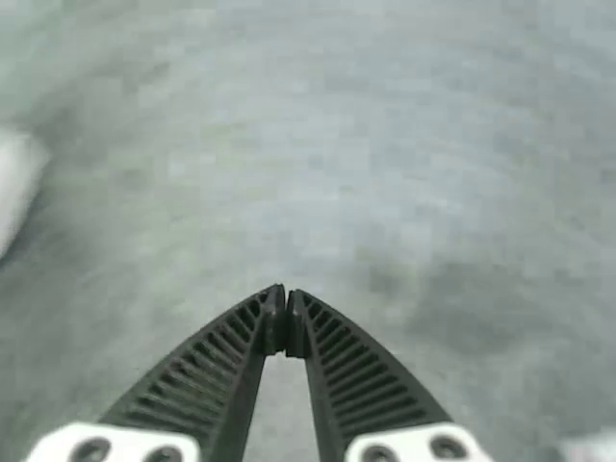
Input: how far away is the surface at (460, 80) from the camera in this shot
[inches]
Output: 7.7 inches
Input: which of the surface at (232, 21) and the surface at (523, 395) does the camera see from farther away
Output: the surface at (232, 21)
Input: The surface at (460, 80) from the surface at (88, 356), distance, in inches?
Output: 7.9 inches
Input: Would you say the surface at (150, 285) sits under 13 inches away from the camera? True or false?
Output: true
Input: If I'm looking through this camera, how far away is the surface at (461, 342), in inches?
Output: 6.9 inches
Input: Estimate the true distance between the surface at (25, 26) and the surface at (150, 285). [inches]
Output: 5.6 inches
Input: If you measured straight from the surface at (232, 21) to the surface at (523, 395) with a ruler, what would you get, in inches?
Output: 8.0 inches
